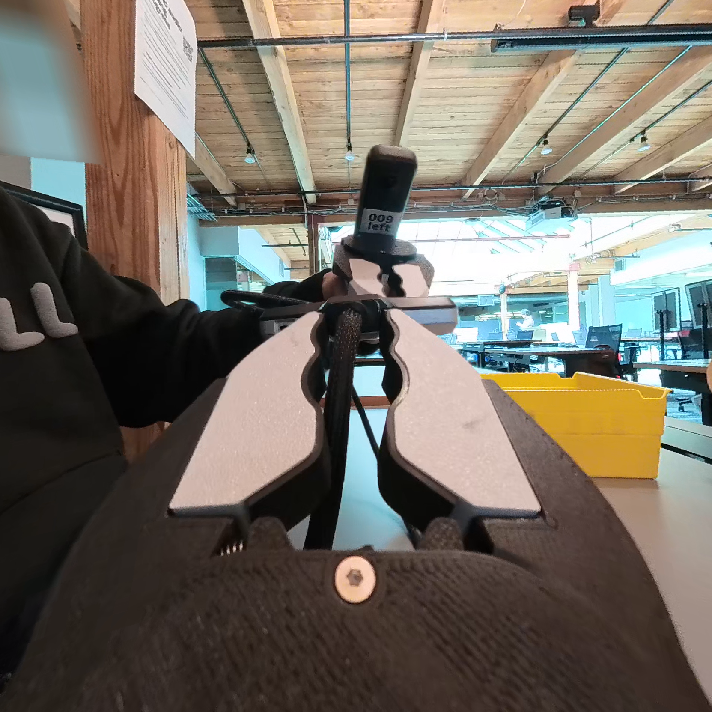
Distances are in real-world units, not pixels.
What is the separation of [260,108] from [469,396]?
4.505 meters

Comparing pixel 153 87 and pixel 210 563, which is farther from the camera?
pixel 153 87

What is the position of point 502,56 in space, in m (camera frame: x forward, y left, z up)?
(3.007, -1.331, 2.728)

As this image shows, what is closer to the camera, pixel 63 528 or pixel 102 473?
pixel 63 528

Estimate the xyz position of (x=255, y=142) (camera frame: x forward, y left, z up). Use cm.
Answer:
(417.2, 126.0, 267.2)

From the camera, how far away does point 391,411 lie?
8.5 cm

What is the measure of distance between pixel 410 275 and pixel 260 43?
10.059ft

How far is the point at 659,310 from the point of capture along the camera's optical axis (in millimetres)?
2647

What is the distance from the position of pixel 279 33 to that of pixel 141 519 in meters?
3.628

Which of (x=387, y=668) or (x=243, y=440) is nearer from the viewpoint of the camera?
(x=387, y=668)

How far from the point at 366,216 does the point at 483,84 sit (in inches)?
164.46

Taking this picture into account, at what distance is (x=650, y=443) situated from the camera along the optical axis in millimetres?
388

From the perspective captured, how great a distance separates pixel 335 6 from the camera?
2.484 meters

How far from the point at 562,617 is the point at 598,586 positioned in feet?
0.037

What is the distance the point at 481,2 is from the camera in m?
2.480

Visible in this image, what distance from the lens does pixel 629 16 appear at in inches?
104.06

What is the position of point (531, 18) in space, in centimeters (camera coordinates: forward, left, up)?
(261.6, -139.6, 269.1)

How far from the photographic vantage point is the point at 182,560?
0.057 metres

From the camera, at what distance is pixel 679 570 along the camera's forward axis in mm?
246

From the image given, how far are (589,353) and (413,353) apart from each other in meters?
3.847

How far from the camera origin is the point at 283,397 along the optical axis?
8.8 centimetres

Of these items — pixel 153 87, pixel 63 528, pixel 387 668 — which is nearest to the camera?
pixel 387 668

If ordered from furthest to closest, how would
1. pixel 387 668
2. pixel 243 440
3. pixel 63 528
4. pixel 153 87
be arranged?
pixel 153 87 > pixel 63 528 > pixel 243 440 > pixel 387 668
